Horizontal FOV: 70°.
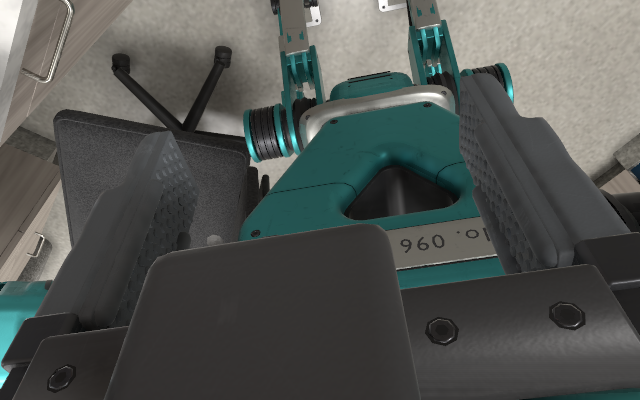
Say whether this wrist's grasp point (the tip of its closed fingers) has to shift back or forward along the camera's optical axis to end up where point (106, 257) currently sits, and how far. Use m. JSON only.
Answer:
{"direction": "back", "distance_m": 0.047}

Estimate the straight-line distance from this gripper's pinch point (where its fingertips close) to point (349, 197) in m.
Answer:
0.28

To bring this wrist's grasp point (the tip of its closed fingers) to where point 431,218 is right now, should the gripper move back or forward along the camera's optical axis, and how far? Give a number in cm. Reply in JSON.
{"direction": "forward", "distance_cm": 21.6}

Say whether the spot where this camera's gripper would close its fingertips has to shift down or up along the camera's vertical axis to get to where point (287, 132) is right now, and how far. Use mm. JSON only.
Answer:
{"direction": "up", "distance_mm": 79}

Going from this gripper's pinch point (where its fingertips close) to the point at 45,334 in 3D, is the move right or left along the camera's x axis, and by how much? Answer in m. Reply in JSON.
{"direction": "left", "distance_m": 0.055}

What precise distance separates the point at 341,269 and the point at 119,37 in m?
1.49

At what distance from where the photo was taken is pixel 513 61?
140.5 cm

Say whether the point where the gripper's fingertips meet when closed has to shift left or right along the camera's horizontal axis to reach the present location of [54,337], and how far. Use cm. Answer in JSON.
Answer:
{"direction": "left", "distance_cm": 4.7}

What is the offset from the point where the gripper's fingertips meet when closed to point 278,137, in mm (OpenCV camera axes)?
(-61, -71, 515)

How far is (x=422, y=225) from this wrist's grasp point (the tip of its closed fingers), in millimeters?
229

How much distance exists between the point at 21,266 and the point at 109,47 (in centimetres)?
83.8

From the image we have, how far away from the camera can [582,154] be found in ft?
5.38

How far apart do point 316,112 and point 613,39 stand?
3.980ft

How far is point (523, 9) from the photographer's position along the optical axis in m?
1.30

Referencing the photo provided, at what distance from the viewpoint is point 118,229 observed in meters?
0.12

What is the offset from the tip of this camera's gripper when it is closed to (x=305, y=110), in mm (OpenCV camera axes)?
(-21, -110, 509)

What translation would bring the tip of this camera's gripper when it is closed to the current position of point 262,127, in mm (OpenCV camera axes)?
(-84, -86, 518)

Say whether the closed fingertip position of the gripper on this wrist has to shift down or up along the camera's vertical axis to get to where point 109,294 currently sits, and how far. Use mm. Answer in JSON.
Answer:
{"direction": "down", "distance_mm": 42}

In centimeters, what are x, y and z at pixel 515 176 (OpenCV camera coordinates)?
(4.5, -0.5, 10.4)

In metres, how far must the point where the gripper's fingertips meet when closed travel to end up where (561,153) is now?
0.08
